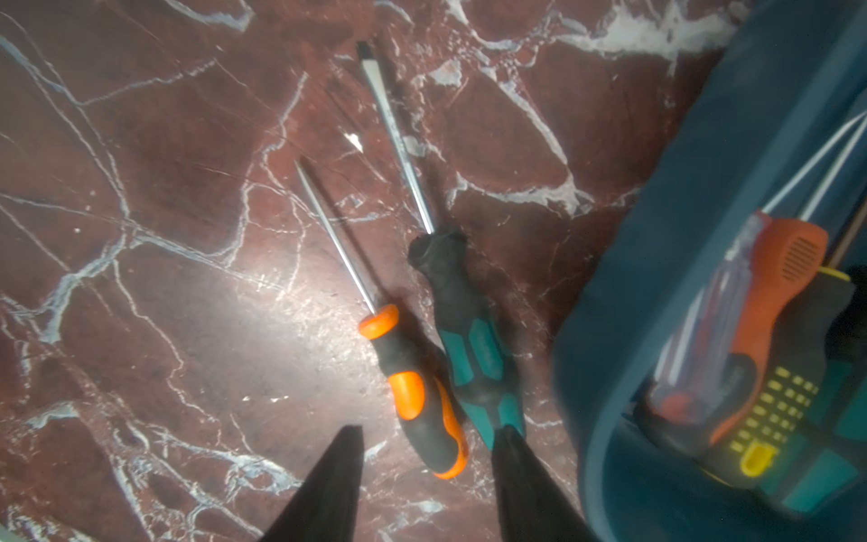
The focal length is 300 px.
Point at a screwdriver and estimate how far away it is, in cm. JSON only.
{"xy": [483, 371], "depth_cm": 12.4}
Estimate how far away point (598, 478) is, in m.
0.088
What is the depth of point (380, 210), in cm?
14.3
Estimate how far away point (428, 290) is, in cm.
14.8
